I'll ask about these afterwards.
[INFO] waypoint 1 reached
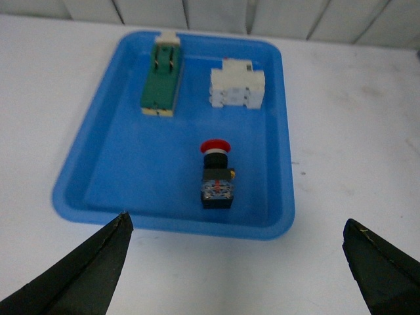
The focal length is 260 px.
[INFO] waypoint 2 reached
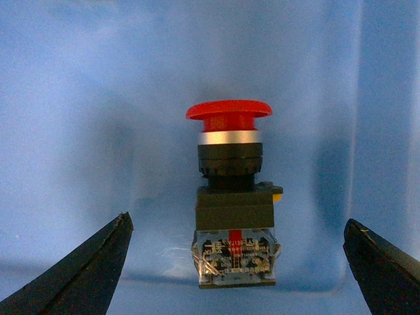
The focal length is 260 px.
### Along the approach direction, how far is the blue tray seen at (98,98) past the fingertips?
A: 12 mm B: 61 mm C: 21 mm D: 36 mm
B

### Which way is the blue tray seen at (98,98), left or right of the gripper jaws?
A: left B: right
A

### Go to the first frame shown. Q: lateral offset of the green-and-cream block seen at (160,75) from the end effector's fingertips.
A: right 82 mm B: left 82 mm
B

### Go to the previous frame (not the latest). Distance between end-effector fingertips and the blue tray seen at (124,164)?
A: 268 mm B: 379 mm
A

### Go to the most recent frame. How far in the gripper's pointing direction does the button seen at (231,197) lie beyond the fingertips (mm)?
7 mm.

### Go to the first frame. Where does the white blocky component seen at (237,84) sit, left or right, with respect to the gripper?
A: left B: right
B

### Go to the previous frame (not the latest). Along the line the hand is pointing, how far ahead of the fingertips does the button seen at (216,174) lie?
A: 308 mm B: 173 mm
B

